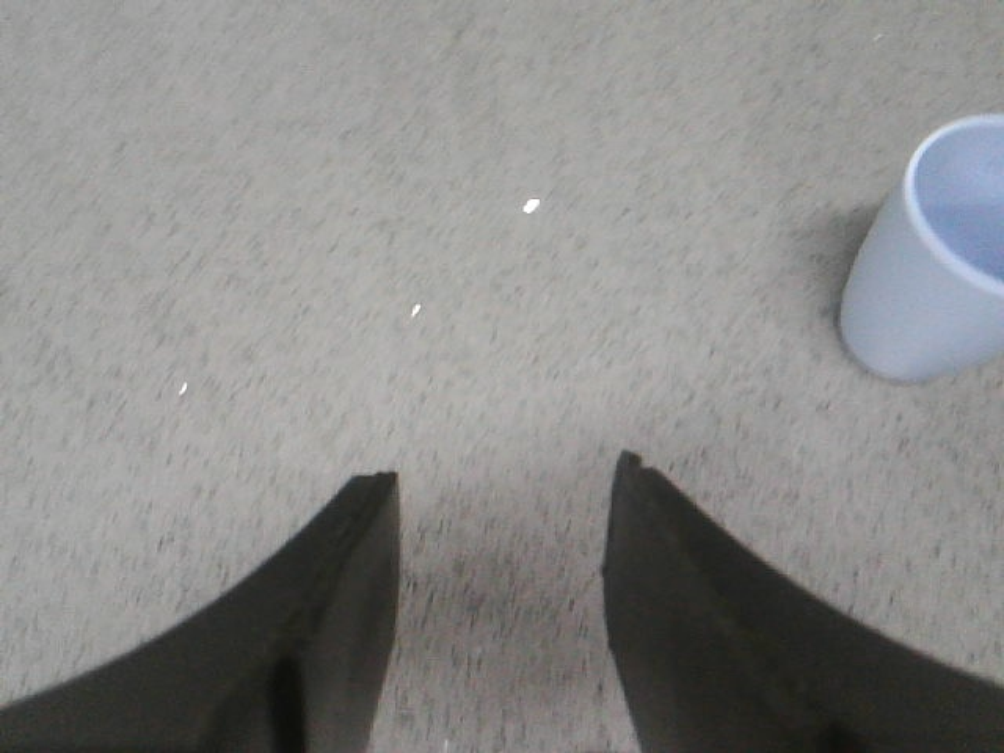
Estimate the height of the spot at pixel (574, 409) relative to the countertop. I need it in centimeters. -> Roughly 0.0 cm
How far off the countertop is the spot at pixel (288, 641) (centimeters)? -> Roughly 25.4 cm
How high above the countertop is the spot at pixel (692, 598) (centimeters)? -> Roughly 24.2 cm
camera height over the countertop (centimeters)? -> Roughly 33.0 cm
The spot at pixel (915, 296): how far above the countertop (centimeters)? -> Roughly 7.8 cm
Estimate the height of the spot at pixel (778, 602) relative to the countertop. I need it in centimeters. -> Roughly 24.8 cm
